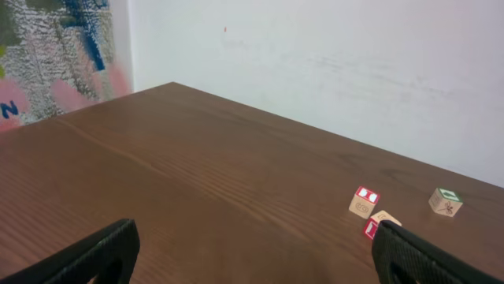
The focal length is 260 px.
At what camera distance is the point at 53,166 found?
36.6cm

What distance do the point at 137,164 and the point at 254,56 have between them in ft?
1.36

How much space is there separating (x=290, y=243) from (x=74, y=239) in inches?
9.49

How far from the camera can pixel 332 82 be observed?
23.81 inches

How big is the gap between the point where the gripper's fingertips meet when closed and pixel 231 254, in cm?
21.4

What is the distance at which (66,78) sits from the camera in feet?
2.37

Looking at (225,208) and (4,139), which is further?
(4,139)

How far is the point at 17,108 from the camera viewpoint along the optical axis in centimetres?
63.8

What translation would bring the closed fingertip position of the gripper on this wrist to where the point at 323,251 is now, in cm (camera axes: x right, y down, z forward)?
(8.6, 9.9, 21.5)

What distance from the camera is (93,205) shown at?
1.042ft

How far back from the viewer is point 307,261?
293 millimetres

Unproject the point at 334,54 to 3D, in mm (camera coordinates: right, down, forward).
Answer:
(185, -200, 581)

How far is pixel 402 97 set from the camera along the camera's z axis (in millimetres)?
553

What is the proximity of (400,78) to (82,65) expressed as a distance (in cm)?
84.7

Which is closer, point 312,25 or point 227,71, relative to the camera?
point 312,25

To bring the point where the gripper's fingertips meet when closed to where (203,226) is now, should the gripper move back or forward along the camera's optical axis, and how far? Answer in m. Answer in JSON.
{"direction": "forward", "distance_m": 0.220}

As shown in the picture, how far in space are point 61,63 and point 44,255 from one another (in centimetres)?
63.7

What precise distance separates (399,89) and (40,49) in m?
0.87

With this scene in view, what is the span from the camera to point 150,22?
76.6cm

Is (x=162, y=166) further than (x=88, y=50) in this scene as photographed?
No

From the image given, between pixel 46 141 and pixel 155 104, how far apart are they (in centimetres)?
23.8

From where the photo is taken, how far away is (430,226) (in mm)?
376

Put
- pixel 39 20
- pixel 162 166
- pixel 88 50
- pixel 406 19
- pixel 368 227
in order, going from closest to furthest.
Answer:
1. pixel 368 227
2. pixel 162 166
3. pixel 406 19
4. pixel 39 20
5. pixel 88 50

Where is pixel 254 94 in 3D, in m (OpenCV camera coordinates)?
(0.002, -0.131, 0.704)

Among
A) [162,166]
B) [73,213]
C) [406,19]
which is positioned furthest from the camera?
[406,19]

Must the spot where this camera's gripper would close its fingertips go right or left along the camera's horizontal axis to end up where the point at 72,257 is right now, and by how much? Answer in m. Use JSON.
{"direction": "left", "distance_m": 0.045}

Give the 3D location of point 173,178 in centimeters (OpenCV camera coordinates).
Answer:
(-12.2, 5.4, 38.5)
